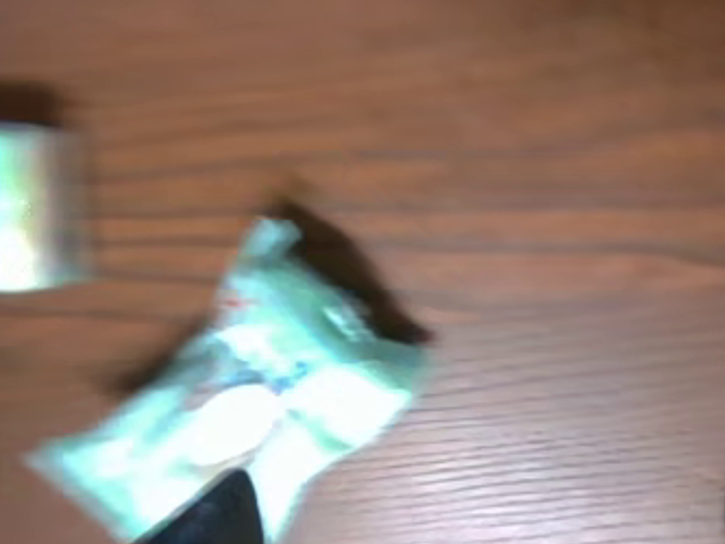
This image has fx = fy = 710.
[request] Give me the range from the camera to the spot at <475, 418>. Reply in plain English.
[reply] The distance from the camera to the spot at <475, 418> is 0.244 meters.
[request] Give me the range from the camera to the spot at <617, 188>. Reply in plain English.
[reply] The distance from the camera to the spot at <617, 188> is 0.220 meters.
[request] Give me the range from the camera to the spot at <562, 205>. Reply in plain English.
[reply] The distance from the camera to the spot at <562, 205> is 0.225 meters.
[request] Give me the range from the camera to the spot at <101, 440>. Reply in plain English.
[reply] The distance from the camera to the spot at <101, 440> is 0.242 meters.
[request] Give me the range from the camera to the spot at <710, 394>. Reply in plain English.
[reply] The distance from the camera to the spot at <710, 394> is 0.222 meters.
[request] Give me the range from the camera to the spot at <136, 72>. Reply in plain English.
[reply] The distance from the camera to the spot at <136, 72> is 0.256 meters.
